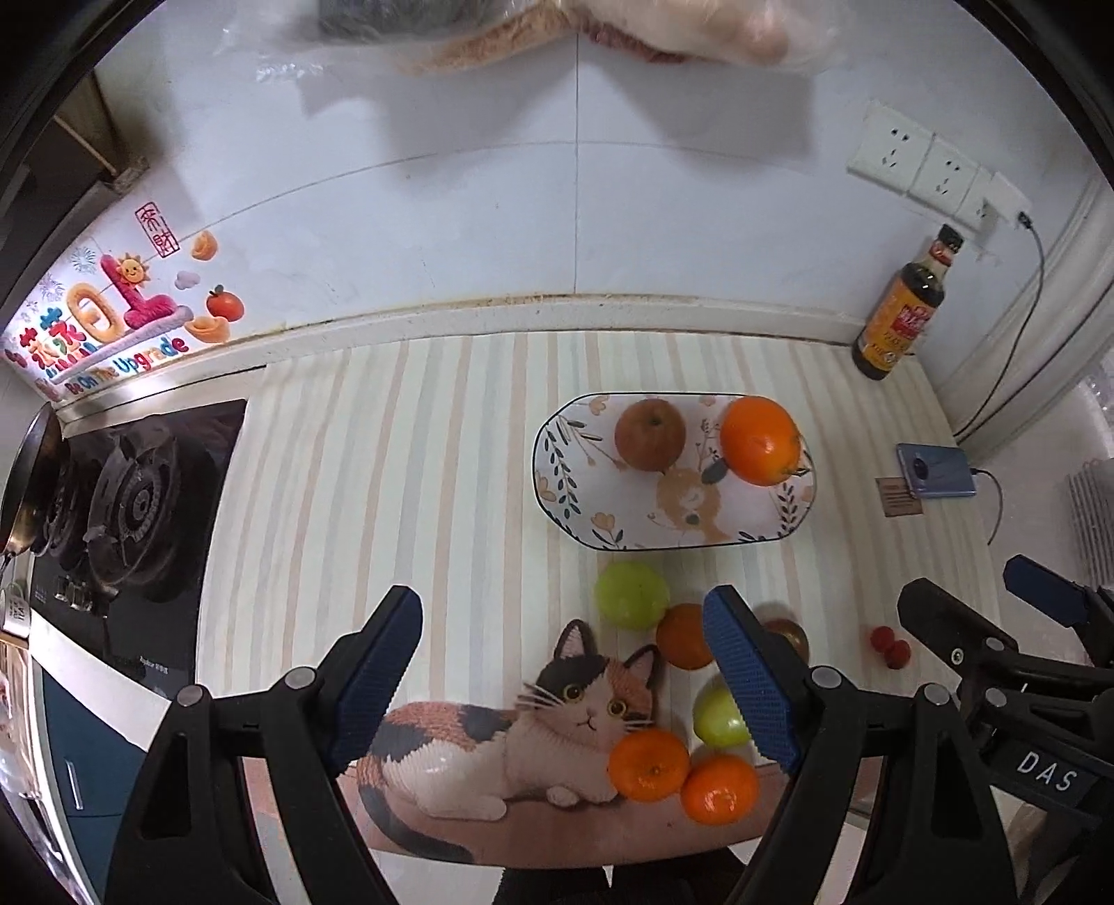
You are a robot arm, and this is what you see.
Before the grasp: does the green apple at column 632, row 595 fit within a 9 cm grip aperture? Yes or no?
yes
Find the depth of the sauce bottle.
39.6 cm
